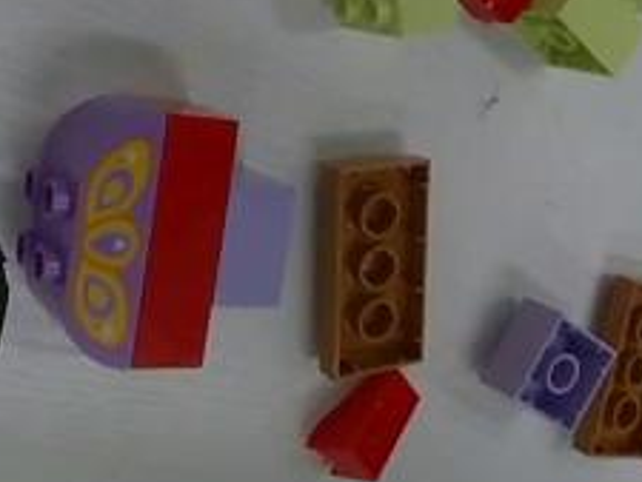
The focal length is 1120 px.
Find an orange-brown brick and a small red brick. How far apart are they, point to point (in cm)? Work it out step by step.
Orange-brown brick: at (372, 260), depth ≈ 33.5 cm
Small red brick: at (363, 423), depth ≈ 33.2 cm
Difference across the image ≈ 4.8 cm
Depth difference = 33.5 - 33.2 = 0.3 cm
Straight-line distance = √(difference across the image² + depth difference²) = √(4.8² + 0.3²) = 4.8 cm
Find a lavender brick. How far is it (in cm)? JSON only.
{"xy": [549, 357], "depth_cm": 36.2}
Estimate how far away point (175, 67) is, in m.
0.296
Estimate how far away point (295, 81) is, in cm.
31.6
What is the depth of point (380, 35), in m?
0.329
